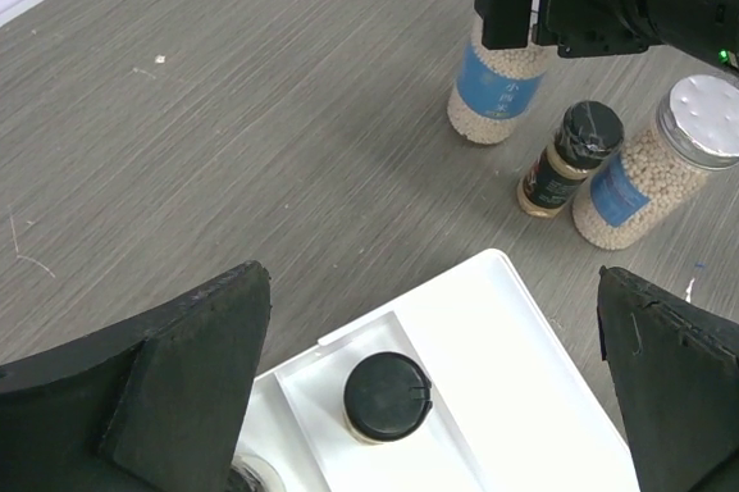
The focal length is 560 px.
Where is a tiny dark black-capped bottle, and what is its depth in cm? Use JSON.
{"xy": [587, 141], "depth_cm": 34.5}
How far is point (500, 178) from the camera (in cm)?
44.7
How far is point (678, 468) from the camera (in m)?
0.10
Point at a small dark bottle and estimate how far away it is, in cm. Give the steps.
Position in the image: (387, 390)
Edges: (381, 352), (394, 440)
Span in the image = √((394 − 381)² + (440 − 352)²) = 89 px
True span ≈ 4.0 cm
Distance from the camera = focal length × true span ÷ span in the image = 560 × 4.0 ÷ 89 = 25.2 cm
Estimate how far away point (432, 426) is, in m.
0.36
